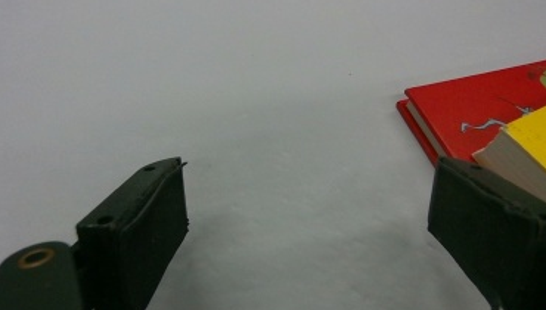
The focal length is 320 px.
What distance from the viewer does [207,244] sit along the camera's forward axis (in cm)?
10.7

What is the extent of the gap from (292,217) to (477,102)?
0.087 m

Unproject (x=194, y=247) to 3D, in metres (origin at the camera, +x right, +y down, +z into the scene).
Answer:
(-0.026, 0.030, 0.107)

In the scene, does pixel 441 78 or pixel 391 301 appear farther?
pixel 441 78

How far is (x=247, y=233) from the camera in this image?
0.109m

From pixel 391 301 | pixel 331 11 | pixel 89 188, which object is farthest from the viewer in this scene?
pixel 331 11

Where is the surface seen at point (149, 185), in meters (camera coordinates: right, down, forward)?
(-0.028, 0.007, 0.074)

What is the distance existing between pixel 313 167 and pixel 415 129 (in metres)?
0.046

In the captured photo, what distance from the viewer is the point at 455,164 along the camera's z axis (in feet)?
0.257

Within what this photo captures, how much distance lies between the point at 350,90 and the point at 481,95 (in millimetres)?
53

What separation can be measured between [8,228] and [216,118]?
0.265 ft

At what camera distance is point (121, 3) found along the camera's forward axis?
181 mm

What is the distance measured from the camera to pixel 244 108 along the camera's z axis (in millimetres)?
139

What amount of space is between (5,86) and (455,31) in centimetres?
22.3

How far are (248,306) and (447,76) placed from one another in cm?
13.5

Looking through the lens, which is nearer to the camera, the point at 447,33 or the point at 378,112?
the point at 378,112

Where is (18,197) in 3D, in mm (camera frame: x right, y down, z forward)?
(-91, 15, 117)

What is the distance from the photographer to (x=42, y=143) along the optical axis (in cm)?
12.9

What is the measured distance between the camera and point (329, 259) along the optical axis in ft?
0.343

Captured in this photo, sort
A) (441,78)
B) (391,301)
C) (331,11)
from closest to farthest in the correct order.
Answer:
(391,301) → (441,78) → (331,11)

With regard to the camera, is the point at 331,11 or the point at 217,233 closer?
the point at 217,233

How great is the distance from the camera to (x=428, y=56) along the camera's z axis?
0.158 metres

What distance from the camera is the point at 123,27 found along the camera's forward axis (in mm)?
169
